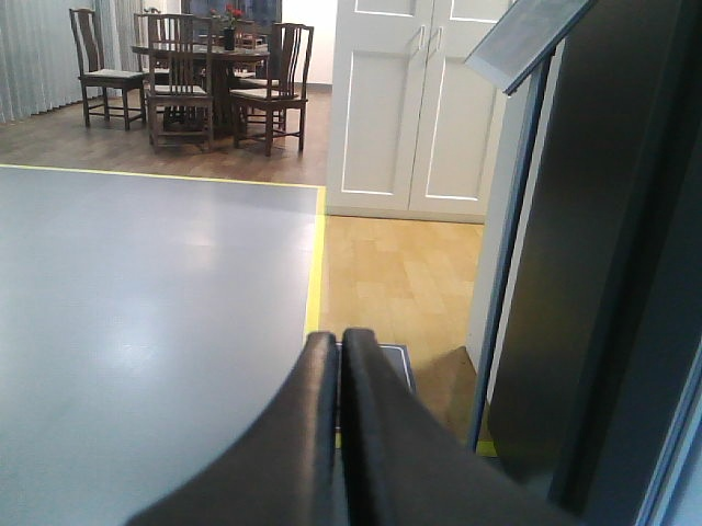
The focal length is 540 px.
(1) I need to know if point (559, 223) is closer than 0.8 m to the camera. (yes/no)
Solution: no
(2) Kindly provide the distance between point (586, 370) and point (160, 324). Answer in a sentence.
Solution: The direct distance between point (586, 370) and point (160, 324) works out to 1.77 m.
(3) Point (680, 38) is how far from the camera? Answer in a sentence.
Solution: From where the picture was taken, point (680, 38) is about 0.36 m away.
